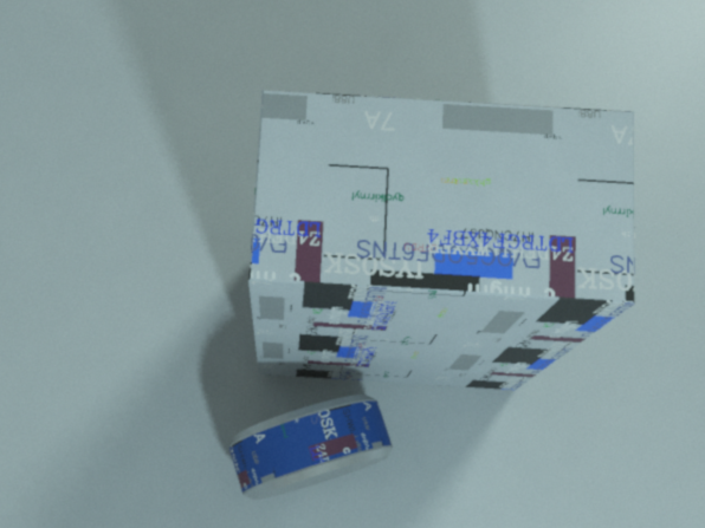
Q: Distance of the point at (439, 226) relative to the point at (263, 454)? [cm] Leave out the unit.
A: 18.4
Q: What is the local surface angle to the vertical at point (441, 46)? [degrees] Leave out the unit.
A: 90
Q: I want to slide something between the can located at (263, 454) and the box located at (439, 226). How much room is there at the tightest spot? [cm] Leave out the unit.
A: 1.6
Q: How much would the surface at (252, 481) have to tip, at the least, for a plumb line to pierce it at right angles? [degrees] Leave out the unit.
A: 58
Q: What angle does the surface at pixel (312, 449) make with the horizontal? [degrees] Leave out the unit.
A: 3
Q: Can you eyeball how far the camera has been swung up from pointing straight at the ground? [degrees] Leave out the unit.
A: 16
